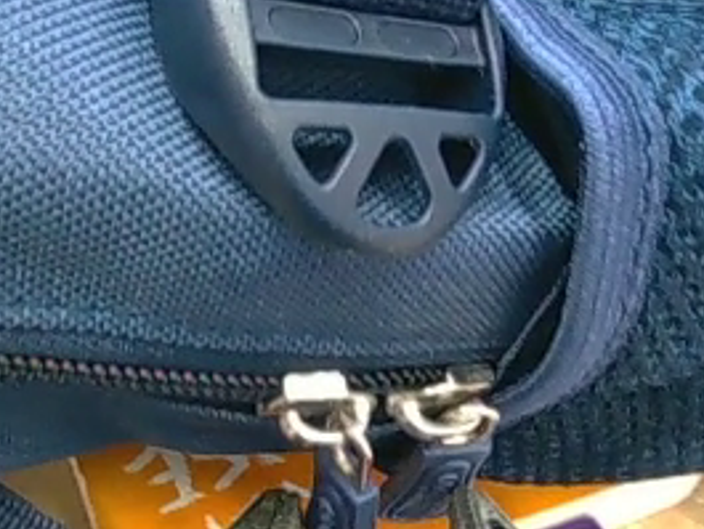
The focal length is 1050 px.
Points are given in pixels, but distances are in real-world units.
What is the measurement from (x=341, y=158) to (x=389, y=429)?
39 mm

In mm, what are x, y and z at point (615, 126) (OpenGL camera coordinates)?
(26, 13, -103)

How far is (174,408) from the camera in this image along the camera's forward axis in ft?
0.41

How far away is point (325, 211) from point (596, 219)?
28 mm

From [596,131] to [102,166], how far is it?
4.6 centimetres

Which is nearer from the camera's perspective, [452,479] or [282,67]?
[282,67]

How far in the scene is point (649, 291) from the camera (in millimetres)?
112

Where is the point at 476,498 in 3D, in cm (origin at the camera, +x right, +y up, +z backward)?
(1.6, -3.0, -13.2)

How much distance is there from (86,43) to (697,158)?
60 mm

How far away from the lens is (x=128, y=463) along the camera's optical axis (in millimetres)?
210

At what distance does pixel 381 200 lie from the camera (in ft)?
0.34

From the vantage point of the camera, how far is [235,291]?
104mm

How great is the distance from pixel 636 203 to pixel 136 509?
0.13m

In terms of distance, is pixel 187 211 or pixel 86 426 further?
pixel 86 426

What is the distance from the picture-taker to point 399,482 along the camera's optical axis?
0.13m

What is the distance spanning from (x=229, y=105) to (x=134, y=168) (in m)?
0.01

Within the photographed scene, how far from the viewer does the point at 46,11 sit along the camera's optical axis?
0.09 metres

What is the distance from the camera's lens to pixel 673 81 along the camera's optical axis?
108 mm

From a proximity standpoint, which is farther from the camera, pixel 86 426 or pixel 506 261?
pixel 86 426

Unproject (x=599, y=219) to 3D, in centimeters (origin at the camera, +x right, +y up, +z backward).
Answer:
(2.5, 0.4, -10.5)

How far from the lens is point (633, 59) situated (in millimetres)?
109
